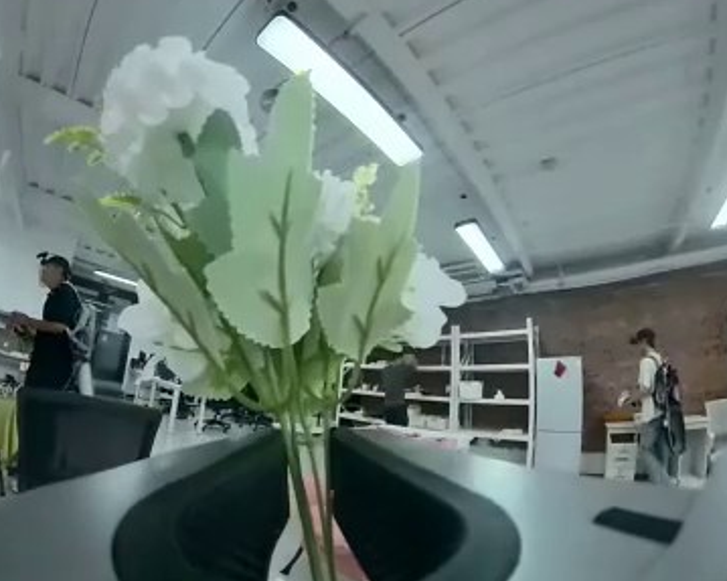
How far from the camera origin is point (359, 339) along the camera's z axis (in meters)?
0.113

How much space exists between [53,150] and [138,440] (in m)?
3.116

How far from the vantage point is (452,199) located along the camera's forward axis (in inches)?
116.76

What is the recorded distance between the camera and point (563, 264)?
4.071m

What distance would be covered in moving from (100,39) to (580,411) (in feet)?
17.892

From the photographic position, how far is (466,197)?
2909 mm

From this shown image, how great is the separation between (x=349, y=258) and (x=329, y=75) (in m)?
1.610

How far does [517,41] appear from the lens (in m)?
1.382

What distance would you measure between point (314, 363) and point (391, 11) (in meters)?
1.890

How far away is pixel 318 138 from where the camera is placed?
220.6cm

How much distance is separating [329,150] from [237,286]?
2532 mm

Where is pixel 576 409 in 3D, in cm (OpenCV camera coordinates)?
(250.0, 136.4, 318.0)

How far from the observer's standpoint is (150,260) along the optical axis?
3.33 inches

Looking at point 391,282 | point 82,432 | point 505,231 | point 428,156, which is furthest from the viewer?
point 505,231

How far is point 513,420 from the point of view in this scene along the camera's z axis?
380.7 cm

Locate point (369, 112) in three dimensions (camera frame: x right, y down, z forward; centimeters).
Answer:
(5.9, -97.8, 154.8)

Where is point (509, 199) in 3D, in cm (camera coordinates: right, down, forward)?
(145.9, -88.4, 289.7)

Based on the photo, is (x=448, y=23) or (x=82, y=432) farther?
(x=448, y=23)

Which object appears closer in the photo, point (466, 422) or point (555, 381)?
point (555, 381)

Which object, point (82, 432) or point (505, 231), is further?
point (505, 231)

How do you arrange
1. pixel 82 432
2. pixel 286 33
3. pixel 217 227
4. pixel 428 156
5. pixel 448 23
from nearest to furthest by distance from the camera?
1. pixel 217 227
2. pixel 82 432
3. pixel 286 33
4. pixel 448 23
5. pixel 428 156

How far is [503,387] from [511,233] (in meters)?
2.053

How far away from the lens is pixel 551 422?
3.289 meters
